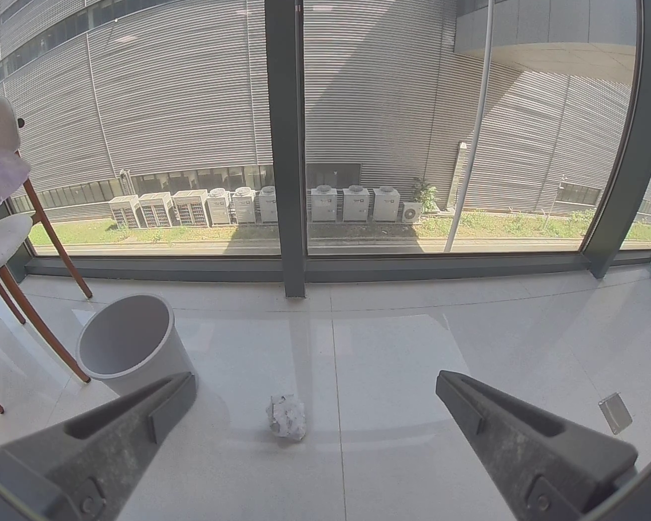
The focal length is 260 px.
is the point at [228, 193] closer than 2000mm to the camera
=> yep
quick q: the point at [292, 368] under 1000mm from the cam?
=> yep
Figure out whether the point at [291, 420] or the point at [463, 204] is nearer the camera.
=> the point at [291, 420]
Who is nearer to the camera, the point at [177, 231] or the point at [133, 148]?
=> the point at [133, 148]
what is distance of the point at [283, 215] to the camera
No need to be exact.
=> ~663mm
